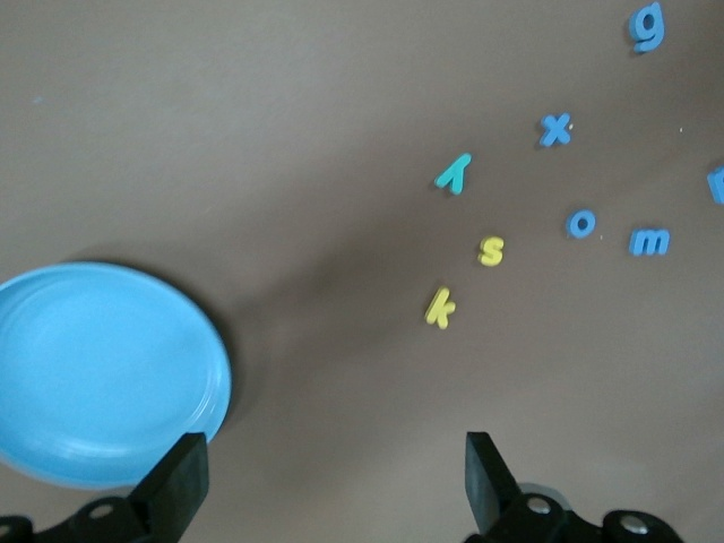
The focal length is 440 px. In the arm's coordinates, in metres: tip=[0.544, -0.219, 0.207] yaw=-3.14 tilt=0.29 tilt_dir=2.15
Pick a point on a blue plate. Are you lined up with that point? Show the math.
Blue plate: at (114, 364)
Where the gripper would land: (310, 267)
Gap right in the picture ≈ -0.163 m
Gap up in the picture ≈ -0.068 m
Picture right, in the arm's axes = (cos(yaw), sin(yaw)) = (cos(-3.14), sin(-3.14)) = (-1.000, -0.002)
Picture up, in the arm's axes = (-sin(yaw), cos(yaw)) = (0.002, -1.000)
Move = gap right × picture right + gap up × picture up = -0.163 × (-1.000, -0.002) + (-0.068) × (0.002, -1.000) = (0.163, 0.068) m
Target = tip + move = (0.544, -0.219) + (0.163, 0.068) = (0.707, -0.151) m
Length of the move = √(0.163² + 0.068²) = 0.177 m
Lined up (within 0.02 m)? 0.177 ≥ 0.02, so no
